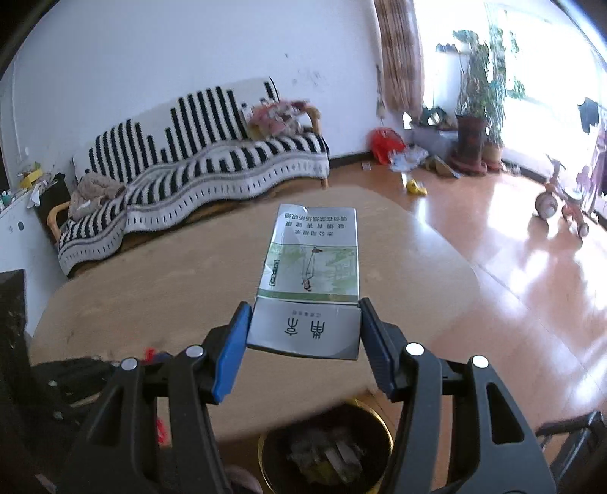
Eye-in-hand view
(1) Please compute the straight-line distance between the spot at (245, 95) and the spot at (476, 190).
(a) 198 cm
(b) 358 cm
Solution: a
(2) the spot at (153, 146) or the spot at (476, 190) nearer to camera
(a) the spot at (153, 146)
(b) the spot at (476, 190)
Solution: a
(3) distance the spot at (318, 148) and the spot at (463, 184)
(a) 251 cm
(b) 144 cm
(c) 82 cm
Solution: b
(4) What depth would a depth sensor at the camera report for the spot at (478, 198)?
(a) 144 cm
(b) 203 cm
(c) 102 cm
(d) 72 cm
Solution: a
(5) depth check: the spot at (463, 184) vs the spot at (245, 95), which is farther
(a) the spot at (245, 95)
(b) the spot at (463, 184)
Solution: b
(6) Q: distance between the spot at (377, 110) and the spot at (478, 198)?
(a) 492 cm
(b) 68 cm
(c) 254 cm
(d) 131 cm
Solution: d
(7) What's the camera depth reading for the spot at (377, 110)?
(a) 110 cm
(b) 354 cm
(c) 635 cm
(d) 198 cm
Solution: d
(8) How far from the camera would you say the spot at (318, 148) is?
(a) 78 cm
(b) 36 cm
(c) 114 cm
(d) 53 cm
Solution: c
